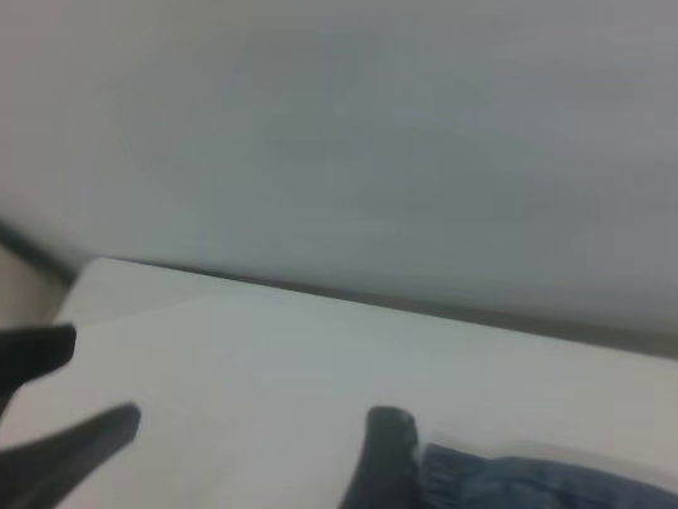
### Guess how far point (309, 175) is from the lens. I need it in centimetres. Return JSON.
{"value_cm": 65.0}

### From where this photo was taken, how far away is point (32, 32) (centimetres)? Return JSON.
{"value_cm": 59.6}

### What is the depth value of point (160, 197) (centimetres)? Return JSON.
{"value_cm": 81.2}

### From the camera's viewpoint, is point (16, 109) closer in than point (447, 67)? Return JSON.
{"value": false}

